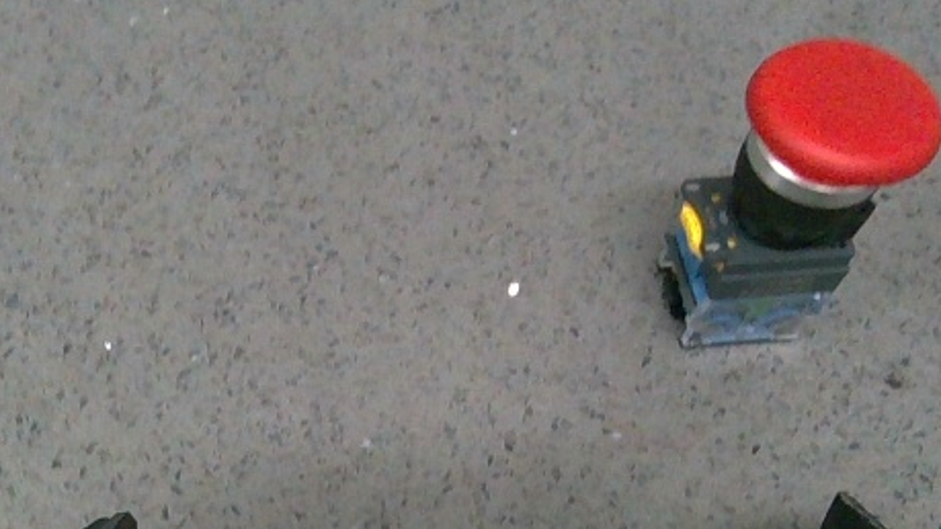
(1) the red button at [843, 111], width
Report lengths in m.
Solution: The red button at [843, 111]: about 0.037m.
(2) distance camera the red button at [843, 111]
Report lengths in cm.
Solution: Its depth is about 16.3cm.
